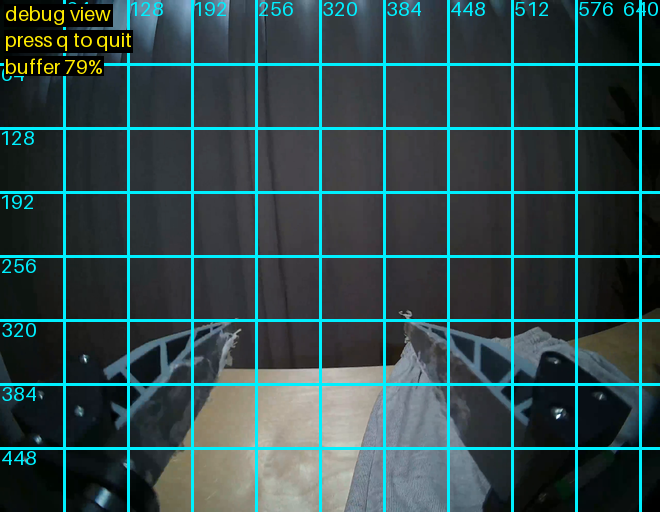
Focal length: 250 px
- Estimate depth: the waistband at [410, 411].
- 28.9 cm.
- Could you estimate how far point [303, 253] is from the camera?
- 102.2 cm.
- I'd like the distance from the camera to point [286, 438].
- 28.8 cm.
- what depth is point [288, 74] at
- 93.3 cm.
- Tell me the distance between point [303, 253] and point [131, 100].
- 106.3 cm.
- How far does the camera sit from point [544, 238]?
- 92.9 cm.
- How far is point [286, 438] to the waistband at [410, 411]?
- 15.8 cm.
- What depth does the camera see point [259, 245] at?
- 100.4 cm.
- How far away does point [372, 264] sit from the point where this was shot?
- 101.9 cm.
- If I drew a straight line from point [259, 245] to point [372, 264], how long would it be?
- 46.5 cm.
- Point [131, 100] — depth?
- 94.8 cm.
